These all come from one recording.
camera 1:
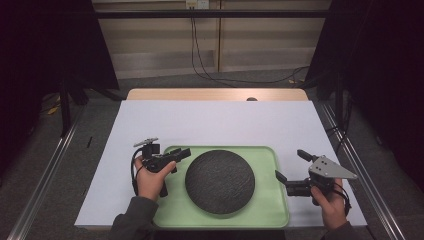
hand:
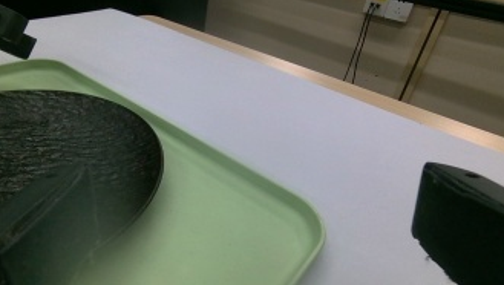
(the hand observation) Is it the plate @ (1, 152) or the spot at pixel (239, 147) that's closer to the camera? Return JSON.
{"value": "plate @ (1, 152)"}
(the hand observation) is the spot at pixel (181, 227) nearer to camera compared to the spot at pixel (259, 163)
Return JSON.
{"value": true}
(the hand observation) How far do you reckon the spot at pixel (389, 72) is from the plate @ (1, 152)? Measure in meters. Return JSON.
{"value_m": 1.476}
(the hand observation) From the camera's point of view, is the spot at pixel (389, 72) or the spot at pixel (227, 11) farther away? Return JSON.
{"value": "spot at pixel (227, 11)"}
